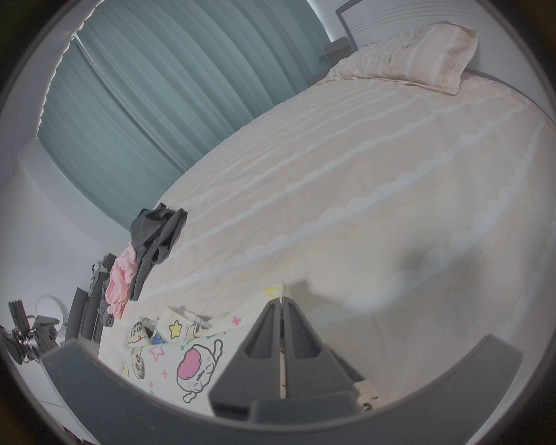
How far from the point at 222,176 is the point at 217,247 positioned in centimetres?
25.8

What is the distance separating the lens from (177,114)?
3.146 feet

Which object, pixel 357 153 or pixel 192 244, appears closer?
pixel 357 153

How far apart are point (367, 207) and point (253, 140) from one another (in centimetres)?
46.6

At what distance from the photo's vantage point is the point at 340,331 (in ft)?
0.26

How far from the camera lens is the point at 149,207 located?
1.55 meters

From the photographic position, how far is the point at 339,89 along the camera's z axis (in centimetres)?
39.5

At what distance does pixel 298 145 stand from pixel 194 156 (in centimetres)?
139.9

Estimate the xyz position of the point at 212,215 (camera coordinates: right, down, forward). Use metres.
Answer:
(-0.125, -0.015, 0.275)

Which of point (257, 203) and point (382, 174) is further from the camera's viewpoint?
point (257, 203)

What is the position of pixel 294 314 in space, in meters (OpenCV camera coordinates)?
(0.009, 0.048, 0.071)

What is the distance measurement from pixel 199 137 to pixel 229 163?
107.7 centimetres

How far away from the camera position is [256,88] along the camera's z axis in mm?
946

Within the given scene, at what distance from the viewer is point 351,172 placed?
15.4cm

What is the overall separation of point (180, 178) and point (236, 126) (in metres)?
0.65

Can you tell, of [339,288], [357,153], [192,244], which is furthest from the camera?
[192,244]

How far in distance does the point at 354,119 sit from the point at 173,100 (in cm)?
145.5

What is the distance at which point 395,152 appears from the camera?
0.14 m

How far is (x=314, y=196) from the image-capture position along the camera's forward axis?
163mm

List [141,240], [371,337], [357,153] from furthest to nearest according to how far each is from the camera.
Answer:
1. [141,240]
2. [357,153]
3. [371,337]

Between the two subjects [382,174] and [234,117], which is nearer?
[382,174]

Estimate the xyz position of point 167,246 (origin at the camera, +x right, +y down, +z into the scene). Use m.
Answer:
(-0.246, 0.053, 0.287)

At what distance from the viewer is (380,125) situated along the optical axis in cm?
17.6
